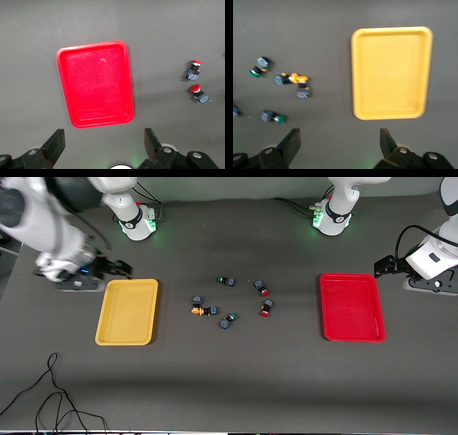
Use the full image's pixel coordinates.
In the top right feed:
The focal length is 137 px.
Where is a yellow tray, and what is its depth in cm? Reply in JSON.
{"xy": [391, 72], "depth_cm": 50.7}
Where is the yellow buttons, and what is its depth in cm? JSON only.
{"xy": [297, 78], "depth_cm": 49.9}
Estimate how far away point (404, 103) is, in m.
0.54
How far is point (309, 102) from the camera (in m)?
0.55
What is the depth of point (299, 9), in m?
0.46
